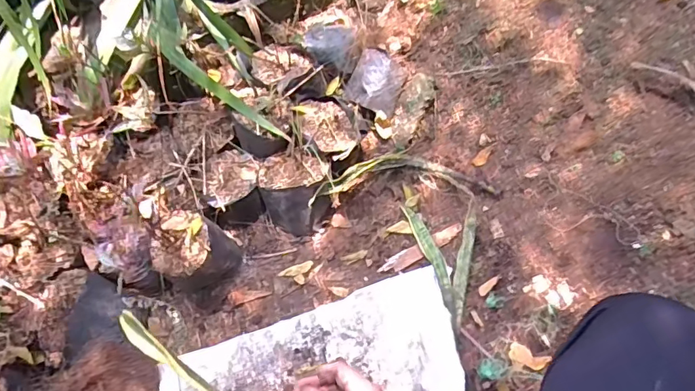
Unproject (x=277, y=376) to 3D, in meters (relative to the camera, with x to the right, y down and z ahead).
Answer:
(-0.110, 0.285, 0.775)

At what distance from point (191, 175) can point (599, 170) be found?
26.55 inches

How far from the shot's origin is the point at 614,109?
798 millimetres

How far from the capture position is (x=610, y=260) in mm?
761

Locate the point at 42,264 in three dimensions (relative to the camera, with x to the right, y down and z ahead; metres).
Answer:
(-0.475, 0.107, 0.768)

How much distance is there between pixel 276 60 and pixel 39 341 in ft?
1.90

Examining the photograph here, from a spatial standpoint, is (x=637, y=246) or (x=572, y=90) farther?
(x=572, y=90)

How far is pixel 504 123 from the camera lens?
87.8cm

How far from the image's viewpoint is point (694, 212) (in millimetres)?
709

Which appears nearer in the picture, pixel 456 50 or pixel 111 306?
pixel 111 306

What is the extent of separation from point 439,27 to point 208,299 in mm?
645

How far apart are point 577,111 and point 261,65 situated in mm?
546

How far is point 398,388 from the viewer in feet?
2.52

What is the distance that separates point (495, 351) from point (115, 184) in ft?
2.22

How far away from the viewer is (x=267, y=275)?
0.85 m

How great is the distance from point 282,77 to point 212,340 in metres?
0.46

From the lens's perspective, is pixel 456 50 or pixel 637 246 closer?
pixel 637 246

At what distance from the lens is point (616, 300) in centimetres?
40.3

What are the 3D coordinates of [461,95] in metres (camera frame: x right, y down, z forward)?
(0.207, -0.182, 0.899)

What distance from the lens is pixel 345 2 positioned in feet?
3.22

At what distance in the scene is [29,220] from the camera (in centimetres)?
79.8
